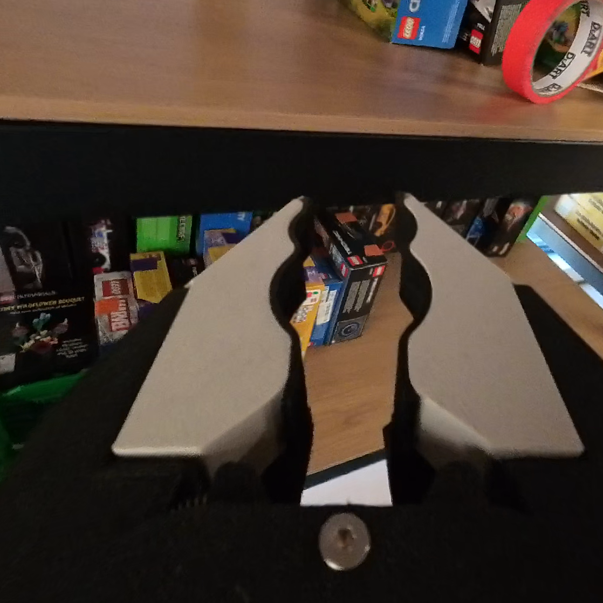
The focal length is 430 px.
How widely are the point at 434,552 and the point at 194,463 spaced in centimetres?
3.5

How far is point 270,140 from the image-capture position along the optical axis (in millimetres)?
231

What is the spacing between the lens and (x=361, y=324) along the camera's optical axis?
771 mm

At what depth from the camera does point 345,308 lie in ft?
2.37

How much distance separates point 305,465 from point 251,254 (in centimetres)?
39.2

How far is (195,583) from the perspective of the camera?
0.05m

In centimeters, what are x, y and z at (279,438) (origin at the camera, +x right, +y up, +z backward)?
(-0.3, -2.2, -7.8)

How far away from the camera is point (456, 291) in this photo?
9.0 cm

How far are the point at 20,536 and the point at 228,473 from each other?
0.083 feet

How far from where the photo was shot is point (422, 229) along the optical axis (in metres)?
0.11

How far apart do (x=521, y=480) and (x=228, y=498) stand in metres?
0.04

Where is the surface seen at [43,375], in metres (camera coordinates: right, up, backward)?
(-0.291, -0.078, -0.567)

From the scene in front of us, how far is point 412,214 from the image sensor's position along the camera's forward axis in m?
0.11

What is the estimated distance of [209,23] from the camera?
309 mm

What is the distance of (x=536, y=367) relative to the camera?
0.240ft

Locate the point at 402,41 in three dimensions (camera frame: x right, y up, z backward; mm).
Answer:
(100, 255, -384)
